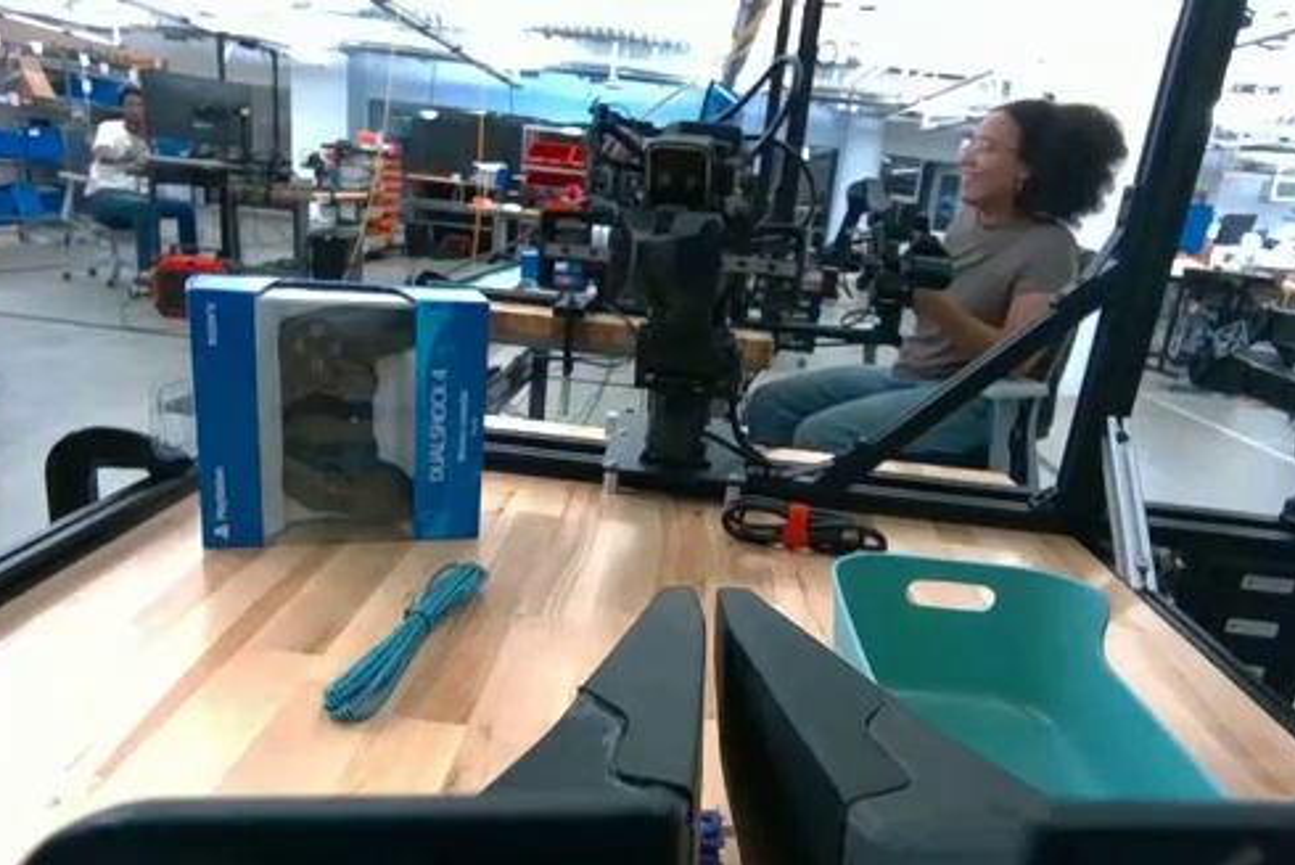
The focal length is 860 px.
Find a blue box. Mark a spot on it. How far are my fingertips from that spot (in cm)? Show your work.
Where the fingertips would meet: at (730, 632), depth ≈ 11.0 cm
Blue box: at (336, 366), depth ≈ 55.0 cm
Ahead = object depth − fingertip depth = 55.0 − 11.0 = 44.0 cm
Right of the fingertips ≈ -21.2 cm
Down from the fingertips ≈ -9.4 cm
Straight-line distance = √(ahead² + right² + down²) = √(44.0² + (-21.2)² + (-9.4)²) = 49.7 cm
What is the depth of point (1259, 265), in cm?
437.5
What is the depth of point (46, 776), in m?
0.343
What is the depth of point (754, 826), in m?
0.084
